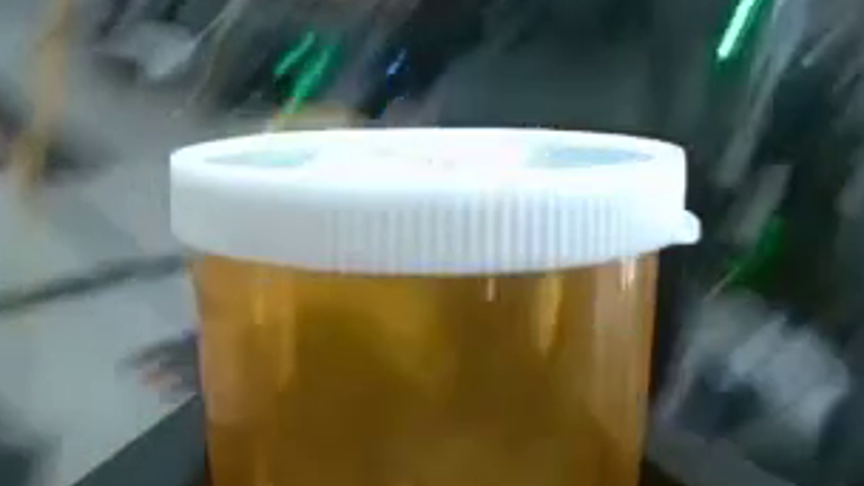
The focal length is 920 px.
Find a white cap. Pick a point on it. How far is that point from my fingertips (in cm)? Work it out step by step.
Where the fingertips would meet: at (410, 436), depth: about 11.0 cm
White cap: at (370, 200), depth: about 7.0 cm
Forward = object depth - fingertip depth = 7.0 - 11.0 = -4.0 cm
Right of the fingertips: about -0.7 cm
Down from the fingertips: about -2.5 cm
Straight-line distance = sqrt(forward^2 + right^2 + down^2) = sqrt((-4.0)^2 + (-0.7)^2 + (-2.5)^2) = 4.8 cm
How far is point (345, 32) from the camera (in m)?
4.040
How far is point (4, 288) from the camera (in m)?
2.398
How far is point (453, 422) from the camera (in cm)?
7.4
